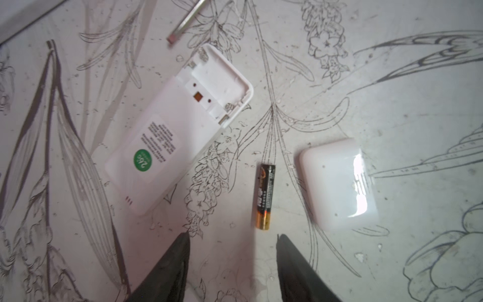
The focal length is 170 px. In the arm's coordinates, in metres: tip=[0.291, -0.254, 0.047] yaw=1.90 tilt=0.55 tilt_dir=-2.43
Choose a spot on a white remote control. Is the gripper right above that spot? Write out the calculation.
White remote control: at (167, 146)
Where the gripper would land: (241, 219)
Offset right in the image ≈ -0.051 m
Offset up in the image ≈ 0.053 m
Image right, in the arm's axes = (cos(yaw), sin(yaw)) = (cos(1.90), sin(1.90)) = (-0.323, 0.946)
Image up, in the arm's axes = (-sin(yaw), cos(yaw)) = (-0.946, -0.323)
Move = offset right * image right + offset up * image up = -0.051 * (-0.323, 0.946) + 0.053 * (-0.946, -0.323) = (-0.034, -0.065) m
New position = tip + move = (0.291, -0.254) + (-0.034, -0.065) = (0.257, -0.319) m
Distance to move = sqrt((-0.034)^2 + (-0.065)^2) = 0.073 m
Lined up (within 0.02 m)? 0.073 >= 0.02, so no
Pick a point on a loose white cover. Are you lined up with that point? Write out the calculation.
Loose white cover: at (337, 183)
Where the gripper would land: (241, 219)
Offset right in the image ≈ 0.064 m
Offset up in the image ≈ 0.030 m
Image right, in the arm's axes = (cos(yaw), sin(yaw)) = (cos(1.90), sin(1.90)) = (-0.323, 0.946)
Image up, in the arm's axes = (-sin(yaw), cos(yaw)) = (-0.946, -0.323)
Move = offset right * image right + offset up * image up = 0.064 * (-0.323, 0.946) + 0.030 * (-0.946, -0.323) = (-0.049, 0.051) m
New position = tip + move = (0.291, -0.254) + (-0.049, 0.051) = (0.242, -0.203) m
Distance to move = sqrt((-0.049)^2 + 0.051^2) = 0.071 m
Lined up (within 0.02 m)? 0.071 >= 0.02, so no
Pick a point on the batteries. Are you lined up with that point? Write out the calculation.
Batteries: at (266, 195)
Where the gripper would land: (241, 219)
Offset right in the image ≈ 0.020 m
Offset up in the image ≈ 0.021 m
Image right, in the arm's axes = (cos(yaw), sin(yaw)) = (cos(1.90), sin(1.90)) = (-0.323, 0.946)
Image up, in the arm's axes = (-sin(yaw), cos(yaw)) = (-0.946, -0.323)
Move = offset right * image right + offset up * image up = 0.020 * (-0.323, 0.946) + 0.021 * (-0.946, -0.323) = (-0.026, 0.012) m
New position = tip + move = (0.291, -0.254) + (-0.026, 0.012) = (0.265, -0.242) m
Distance to move = sqrt((-0.026)^2 + 0.012^2) = 0.029 m
Lined up (within 0.02 m)? 0.029 >= 0.02, so no
